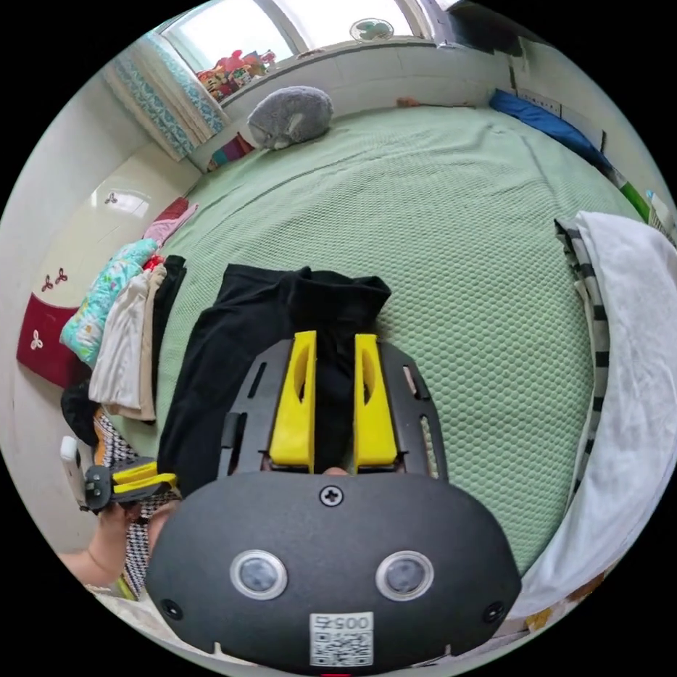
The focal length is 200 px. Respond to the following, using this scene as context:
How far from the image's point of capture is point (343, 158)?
42.1 cm

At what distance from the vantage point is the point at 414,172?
11.09 inches

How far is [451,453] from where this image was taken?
5.17 inches

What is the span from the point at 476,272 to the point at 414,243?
0.264ft

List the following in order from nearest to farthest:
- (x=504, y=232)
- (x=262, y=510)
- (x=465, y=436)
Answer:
1. (x=262, y=510)
2. (x=465, y=436)
3. (x=504, y=232)

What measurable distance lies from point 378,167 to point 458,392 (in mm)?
433

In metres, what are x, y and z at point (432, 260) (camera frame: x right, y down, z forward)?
(0.104, -0.086, 0.201)

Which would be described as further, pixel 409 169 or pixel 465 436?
pixel 409 169

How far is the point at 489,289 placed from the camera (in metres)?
0.17

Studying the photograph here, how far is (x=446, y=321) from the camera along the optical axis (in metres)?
0.17

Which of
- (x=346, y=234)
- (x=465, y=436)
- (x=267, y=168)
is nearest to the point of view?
(x=465, y=436)

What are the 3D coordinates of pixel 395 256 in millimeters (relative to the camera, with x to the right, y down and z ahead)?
(66, -95, 220)

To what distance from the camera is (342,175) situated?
354 mm

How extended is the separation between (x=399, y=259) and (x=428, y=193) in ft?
0.49

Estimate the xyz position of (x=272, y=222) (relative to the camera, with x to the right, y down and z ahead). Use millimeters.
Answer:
(-129, -231, 351)

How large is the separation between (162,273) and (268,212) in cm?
30.6

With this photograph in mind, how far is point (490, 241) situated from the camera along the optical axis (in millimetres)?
182

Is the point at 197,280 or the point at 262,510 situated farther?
the point at 197,280

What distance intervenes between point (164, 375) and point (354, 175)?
0.57 metres

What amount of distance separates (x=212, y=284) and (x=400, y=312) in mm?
361

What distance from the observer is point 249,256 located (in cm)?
33.3

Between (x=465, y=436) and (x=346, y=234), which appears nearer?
(x=465, y=436)

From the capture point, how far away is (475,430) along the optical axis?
13.1 centimetres
